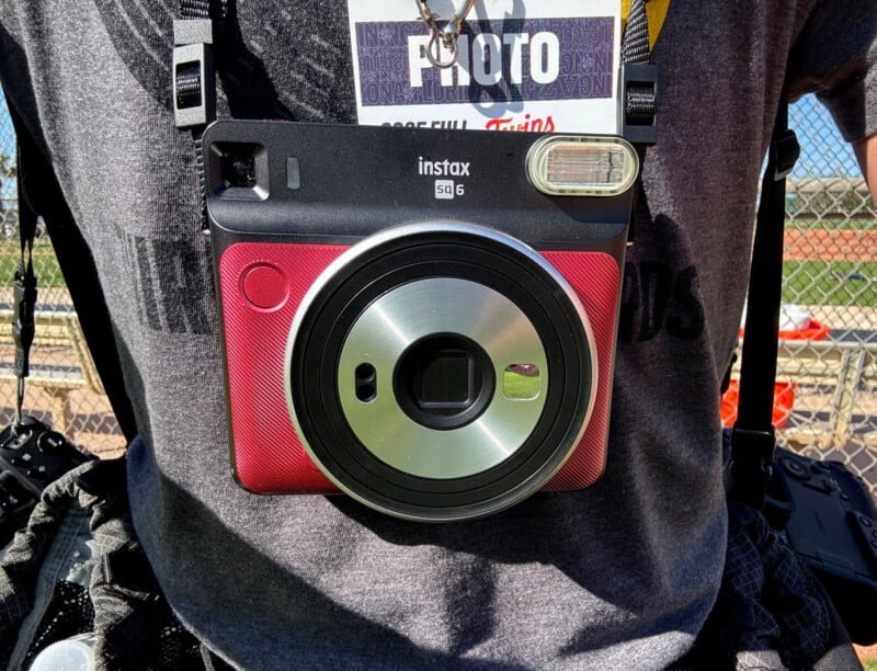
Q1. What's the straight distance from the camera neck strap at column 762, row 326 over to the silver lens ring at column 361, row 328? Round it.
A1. 8 in

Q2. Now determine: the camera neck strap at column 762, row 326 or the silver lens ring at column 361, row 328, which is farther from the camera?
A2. the camera neck strap

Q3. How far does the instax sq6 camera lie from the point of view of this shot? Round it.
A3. 10 in

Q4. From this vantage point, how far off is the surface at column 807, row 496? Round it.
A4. 18 in

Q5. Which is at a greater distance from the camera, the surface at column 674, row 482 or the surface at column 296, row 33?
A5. the surface at column 674, row 482

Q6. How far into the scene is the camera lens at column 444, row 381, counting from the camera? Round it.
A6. 11 in

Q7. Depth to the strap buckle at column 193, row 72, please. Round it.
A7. 11 in

